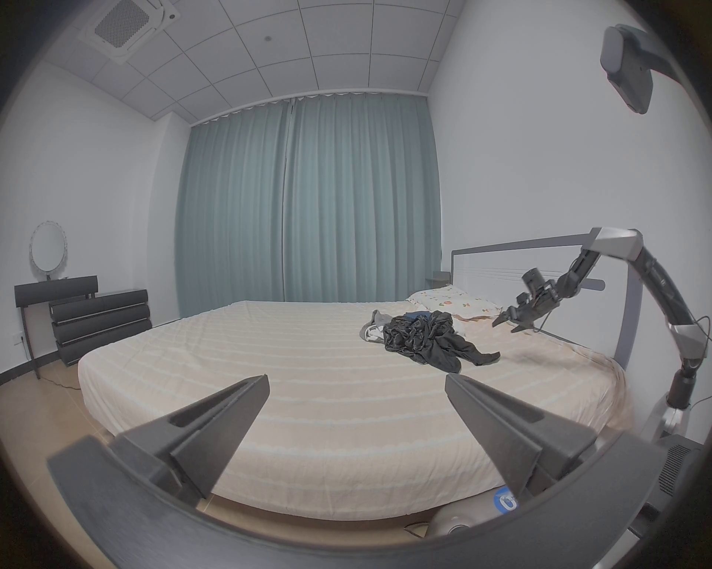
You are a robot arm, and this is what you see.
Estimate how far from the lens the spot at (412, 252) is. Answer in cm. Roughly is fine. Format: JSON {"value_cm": 200}
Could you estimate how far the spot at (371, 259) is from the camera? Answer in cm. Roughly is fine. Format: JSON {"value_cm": 198}
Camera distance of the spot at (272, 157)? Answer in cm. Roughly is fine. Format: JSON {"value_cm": 188}
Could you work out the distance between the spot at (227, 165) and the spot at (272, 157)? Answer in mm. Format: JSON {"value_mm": 632}
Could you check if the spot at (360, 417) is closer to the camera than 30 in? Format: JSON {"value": true}
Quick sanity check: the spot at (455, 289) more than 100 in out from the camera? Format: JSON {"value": false}
